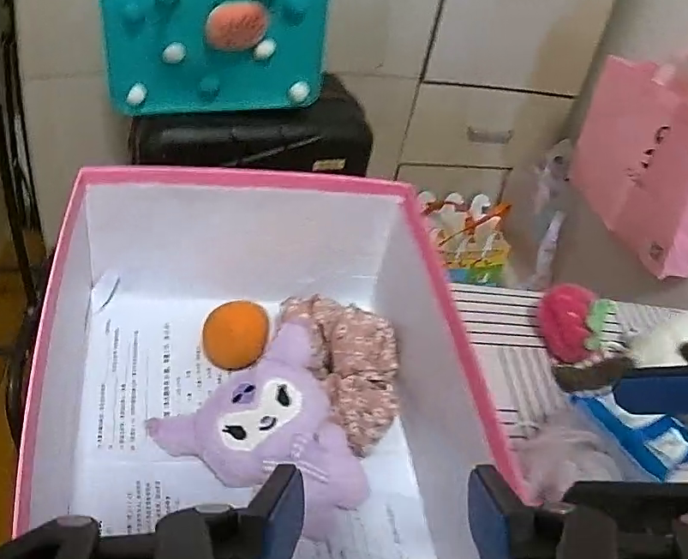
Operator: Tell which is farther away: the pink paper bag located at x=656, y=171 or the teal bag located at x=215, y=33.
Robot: The pink paper bag, it's more distant.
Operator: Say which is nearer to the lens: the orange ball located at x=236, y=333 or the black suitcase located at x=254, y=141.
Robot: The closer one is the orange ball.
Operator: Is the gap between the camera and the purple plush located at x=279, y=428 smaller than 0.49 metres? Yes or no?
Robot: Yes.
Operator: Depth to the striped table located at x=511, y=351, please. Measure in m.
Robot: About 0.470 metres from the camera.
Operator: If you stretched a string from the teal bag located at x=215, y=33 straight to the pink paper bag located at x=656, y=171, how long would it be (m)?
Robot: 0.667 metres
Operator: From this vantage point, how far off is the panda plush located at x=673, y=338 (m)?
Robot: That's 0.427 metres.
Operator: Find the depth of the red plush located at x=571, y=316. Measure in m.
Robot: It's about 0.458 metres away.
